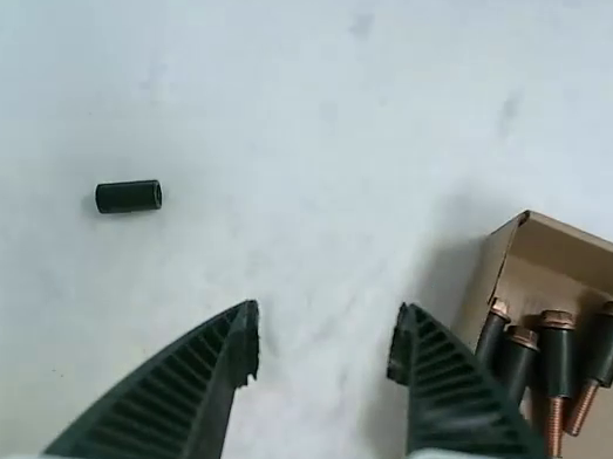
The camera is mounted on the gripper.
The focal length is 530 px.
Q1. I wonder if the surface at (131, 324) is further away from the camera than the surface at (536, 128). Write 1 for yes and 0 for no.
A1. 0

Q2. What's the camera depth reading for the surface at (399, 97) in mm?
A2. 337

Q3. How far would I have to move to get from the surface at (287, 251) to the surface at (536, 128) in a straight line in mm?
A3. 174

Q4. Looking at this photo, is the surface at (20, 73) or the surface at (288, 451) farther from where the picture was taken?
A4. surface at (20, 73)

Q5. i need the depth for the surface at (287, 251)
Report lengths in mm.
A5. 305

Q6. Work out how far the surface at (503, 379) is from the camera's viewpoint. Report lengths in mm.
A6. 275

